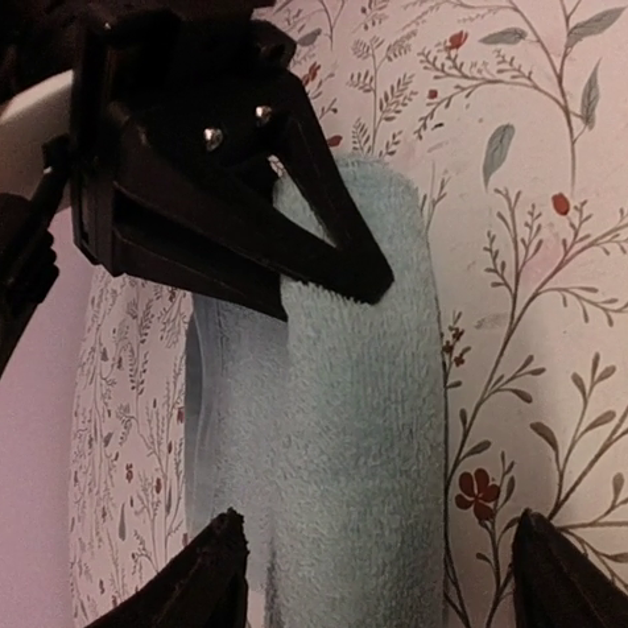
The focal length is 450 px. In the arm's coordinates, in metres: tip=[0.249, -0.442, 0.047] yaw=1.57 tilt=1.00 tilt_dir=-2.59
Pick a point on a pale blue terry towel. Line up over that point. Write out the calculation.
Pale blue terry towel: pixel (317, 436)
Where the gripper would land: (436, 526)
Gap right in the picture ≈ -0.015 m
Gap up in the picture ≈ 0.024 m
Picture right, in the arm's axes = (cos(yaw), sin(yaw)) = (cos(1.57), sin(1.57)) = (0.001, 1.000)
Picture up, in the arm's axes = (-sin(yaw), cos(yaw)) = (-1.000, 0.001)
Move = gap right × picture right + gap up × picture up = -0.015 × (0.001, 1.000) + 0.024 × (-1.000, 0.001) = (-0.024, -0.015) m
New position = tip + move = (0.249, -0.442) + (-0.024, -0.015) = (0.225, -0.457) m
Distance to move = √((-0.024)² + (-0.015)²) = 0.028 m
Lined up before the move (within 0.02 m)? 0.028 ≥ 0.02, so no
